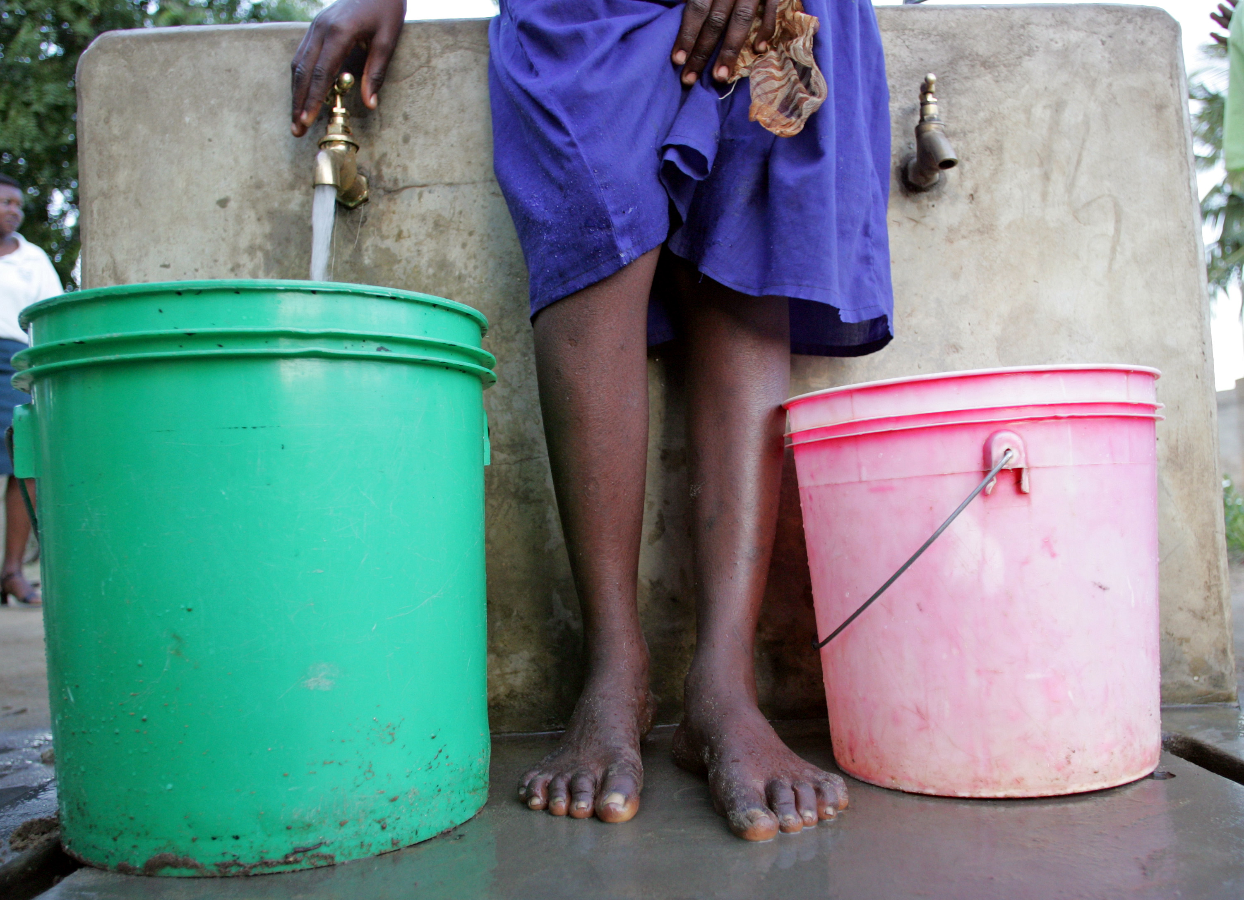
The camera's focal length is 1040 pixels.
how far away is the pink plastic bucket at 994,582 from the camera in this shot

approx. 75.9 cm

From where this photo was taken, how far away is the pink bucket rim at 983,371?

approx. 76.1 cm

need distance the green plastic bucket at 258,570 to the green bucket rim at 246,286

approx. 18.3 cm

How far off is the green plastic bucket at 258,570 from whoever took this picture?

approx. 67.4 cm

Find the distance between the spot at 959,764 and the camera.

approx. 76.9 cm

